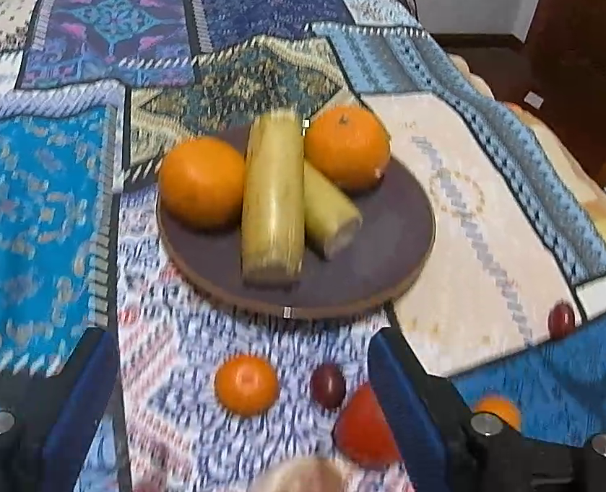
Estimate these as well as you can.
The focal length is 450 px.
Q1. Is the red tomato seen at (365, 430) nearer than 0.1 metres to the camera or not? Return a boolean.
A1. false

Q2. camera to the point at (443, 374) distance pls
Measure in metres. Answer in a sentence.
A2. From where the picture was taken, the point at (443, 374) is about 0.255 metres away.

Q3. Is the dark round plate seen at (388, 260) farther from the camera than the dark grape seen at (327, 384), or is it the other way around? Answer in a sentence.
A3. As for the dark round plate seen at (388, 260) and the dark grape seen at (327, 384), the farther away is the dark round plate.

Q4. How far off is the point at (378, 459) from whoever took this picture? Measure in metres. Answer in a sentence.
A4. The camera is separated from the point at (378, 459) by 0.202 metres.

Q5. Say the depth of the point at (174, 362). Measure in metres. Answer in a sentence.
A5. The range from the camera to the point at (174, 362) is 0.239 metres.

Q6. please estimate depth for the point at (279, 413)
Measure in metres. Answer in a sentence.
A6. The picture puts the point at (279, 413) at a depth of 0.230 metres.

